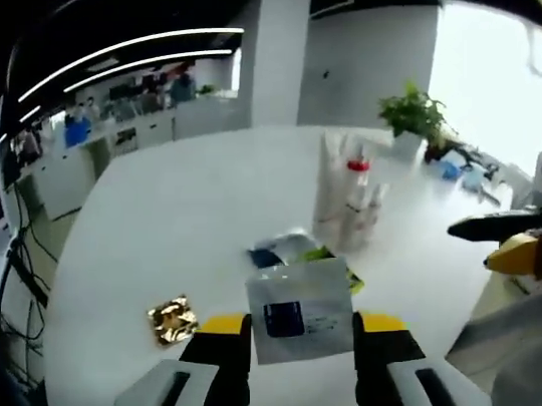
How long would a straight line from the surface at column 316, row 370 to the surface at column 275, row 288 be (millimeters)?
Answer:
138 millimetres
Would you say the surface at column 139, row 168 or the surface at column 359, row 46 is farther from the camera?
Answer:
the surface at column 359, row 46
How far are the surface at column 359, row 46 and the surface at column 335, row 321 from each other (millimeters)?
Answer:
3183 millimetres
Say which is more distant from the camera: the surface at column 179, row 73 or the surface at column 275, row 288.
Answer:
the surface at column 179, row 73
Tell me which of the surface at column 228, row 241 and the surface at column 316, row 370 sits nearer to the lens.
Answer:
the surface at column 316, row 370
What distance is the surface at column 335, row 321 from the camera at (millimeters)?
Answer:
111 millimetres
